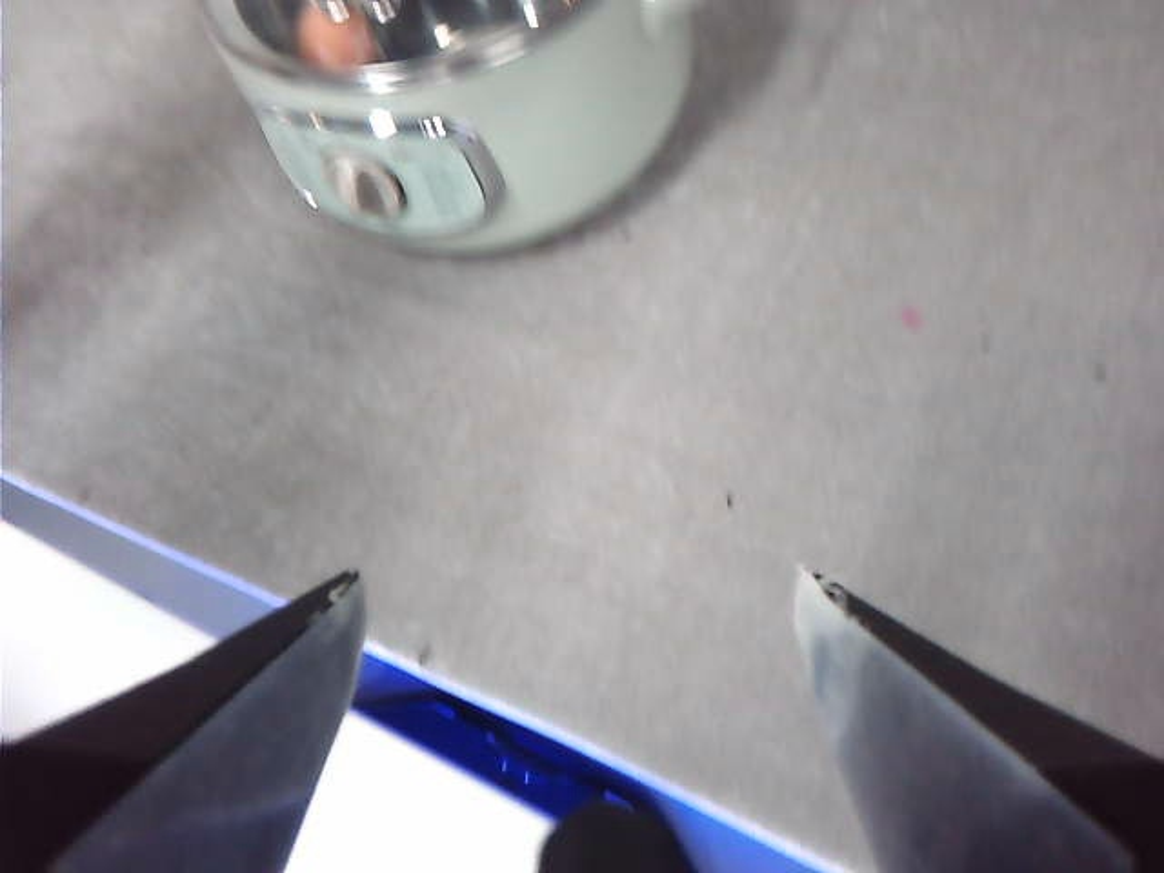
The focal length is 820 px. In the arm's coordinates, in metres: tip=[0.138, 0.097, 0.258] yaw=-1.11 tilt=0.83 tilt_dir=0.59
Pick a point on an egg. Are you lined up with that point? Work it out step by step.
Egg: pixel (333, 46)
Going straight down, the gripper lands at: (668, 742)
Error right in the picture ~ -0.164 m
Error up in the picture ~ 0.342 m
Picture right, in the arm's axes = (cos(yaw), sin(yaw)) = (cos(-1.11), sin(-1.11)) = (0.445, -0.896)
Picture up, in the arm's axes = (-sin(yaw), cos(yaw)) = (0.896, 0.445)
Move = error right * picture right + error up * picture up = -0.164 * (0.445, -0.896) + 0.342 * (0.896, 0.445) = (0.233, 0.299) m
New position = tip + move = (0.138, 0.097) + (0.233, 0.299) = (0.371, 0.396) m
Distance to move = sqrt(0.233**2 + 0.299**2) = 0.379 m
Lined up (within 0.02 m)? 0.379 >= 0.02, so no
